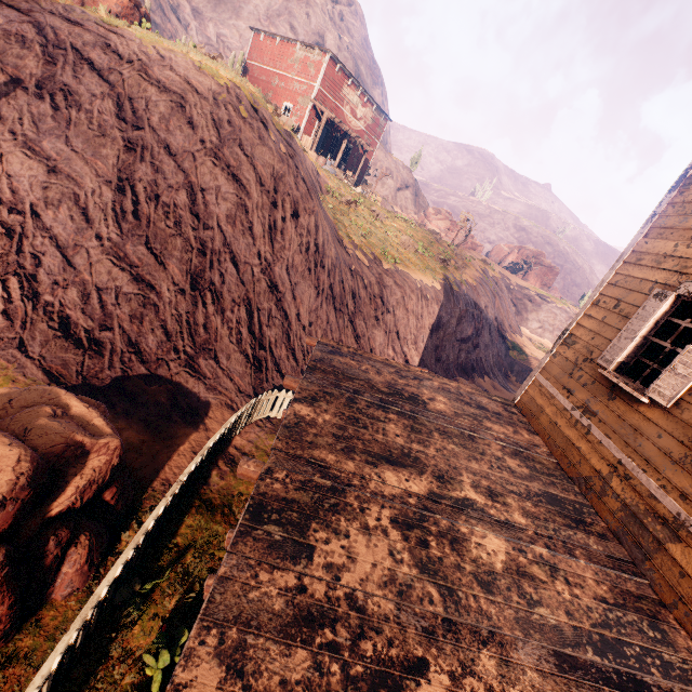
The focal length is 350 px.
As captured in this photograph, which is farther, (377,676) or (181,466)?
(181,466)

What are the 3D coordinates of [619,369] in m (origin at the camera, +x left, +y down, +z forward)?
(-4.27, 0.36, 5.41)

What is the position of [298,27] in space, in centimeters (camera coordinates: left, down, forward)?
(704, -4765, 5178)

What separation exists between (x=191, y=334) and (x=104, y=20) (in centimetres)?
1135

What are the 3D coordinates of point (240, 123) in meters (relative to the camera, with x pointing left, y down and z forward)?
(3.53, -7.44, 11.59)

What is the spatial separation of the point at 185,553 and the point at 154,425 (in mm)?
3205

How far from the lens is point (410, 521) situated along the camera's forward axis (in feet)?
11.5

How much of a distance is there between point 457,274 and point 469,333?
4205mm

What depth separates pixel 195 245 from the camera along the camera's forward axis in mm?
10375

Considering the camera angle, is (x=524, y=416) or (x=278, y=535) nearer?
(x=278, y=535)

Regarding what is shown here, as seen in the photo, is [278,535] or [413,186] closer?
[278,535]

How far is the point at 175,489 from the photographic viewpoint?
6.04 m

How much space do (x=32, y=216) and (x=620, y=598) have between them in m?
13.0

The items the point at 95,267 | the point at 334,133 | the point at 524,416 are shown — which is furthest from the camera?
the point at 334,133

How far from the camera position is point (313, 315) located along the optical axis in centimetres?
1299

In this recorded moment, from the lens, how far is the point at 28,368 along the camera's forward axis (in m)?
7.73

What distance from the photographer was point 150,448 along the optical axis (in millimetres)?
7574

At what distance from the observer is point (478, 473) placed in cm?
465

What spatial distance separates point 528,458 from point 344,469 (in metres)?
3.33

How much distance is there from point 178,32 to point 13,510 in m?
59.5

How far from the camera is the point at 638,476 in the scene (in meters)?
4.40

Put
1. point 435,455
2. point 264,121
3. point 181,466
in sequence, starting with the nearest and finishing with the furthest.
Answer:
point 435,455 → point 181,466 → point 264,121

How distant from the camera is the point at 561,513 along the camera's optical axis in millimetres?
4438
